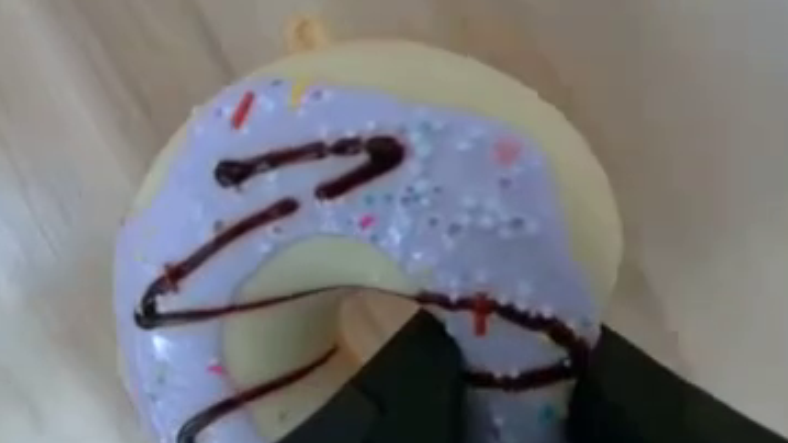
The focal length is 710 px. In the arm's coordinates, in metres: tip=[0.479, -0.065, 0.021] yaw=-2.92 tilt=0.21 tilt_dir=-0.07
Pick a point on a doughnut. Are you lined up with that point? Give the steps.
Doughnut: at (367, 244)
Spot straight below the gripper: (501, 325)
Gap right in the picture ≈ -0.015 m
Gap up in the picture ≈ 0.020 m
Picture right, in the arm's axes = (cos(yaw), sin(yaw)) = (cos(-2.92), sin(-2.92)) = (-0.976, -0.220)
Picture up, in the arm's axes = (-sin(yaw), cos(yaw)) = (0.220, -0.976)
Move = gap right × picture right + gap up × picture up = -0.015 × (-0.976, -0.220) + 0.020 × (0.220, -0.976) = (0.019, -0.016) m
Target = tip + move = (0.479, -0.065) + (0.019, -0.016) = (0.498, -0.081) m
Distance to move = √(0.019² + (-0.016)²) = 0.025 m
Lined up (within 0.02 m)? 0.025 ≥ 0.02, so no
